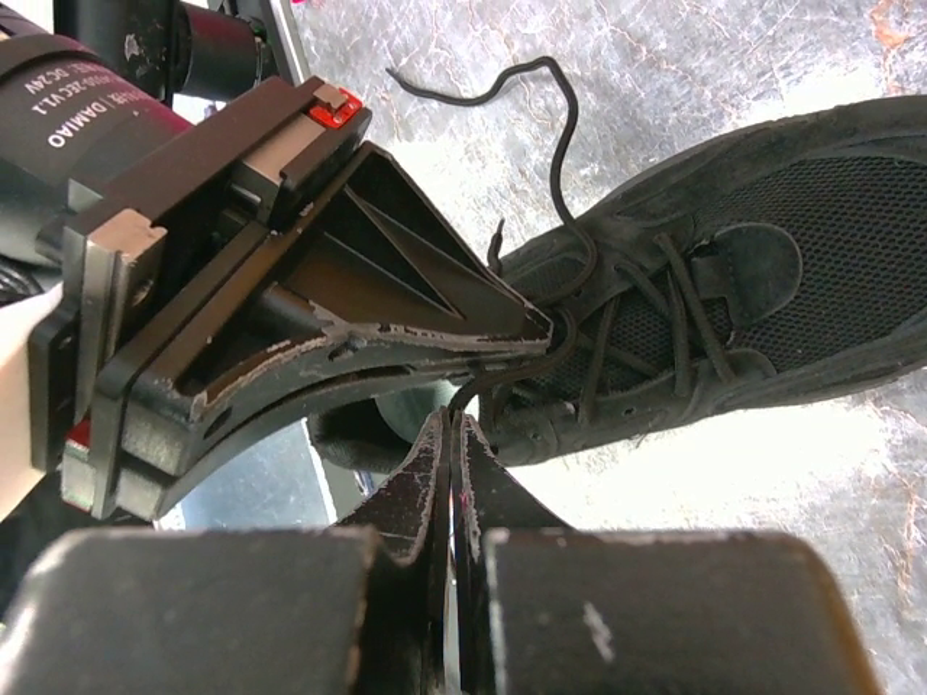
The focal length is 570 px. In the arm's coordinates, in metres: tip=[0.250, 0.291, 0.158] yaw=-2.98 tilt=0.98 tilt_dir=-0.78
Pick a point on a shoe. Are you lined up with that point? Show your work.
Shoe: at (758, 281)
Where the gripper would land if it went straight down: (546, 399)
Error right in the image ≈ 0.054 m
Error up in the image ≈ 0.038 m
Image right, in the arm's axes = (cos(yaw), sin(yaw)) = (cos(-2.98), sin(-2.98)) = (-0.987, -0.161)
Image up, in the arm's axes = (-sin(yaw), cos(yaw)) = (0.161, -0.987)
Move = error right × image right + error up × image up = 0.054 × (-0.987, -0.161) + 0.038 × (0.161, -0.987) = (-0.047, -0.046) m
New position = tip + move = (0.250, 0.291) + (-0.047, -0.046) = (0.203, 0.245) m
Distance to move = √((-0.047)² + (-0.046)²) = 0.066 m
Lined up (within 0.02 m)? 0.066 ≥ 0.02, so no
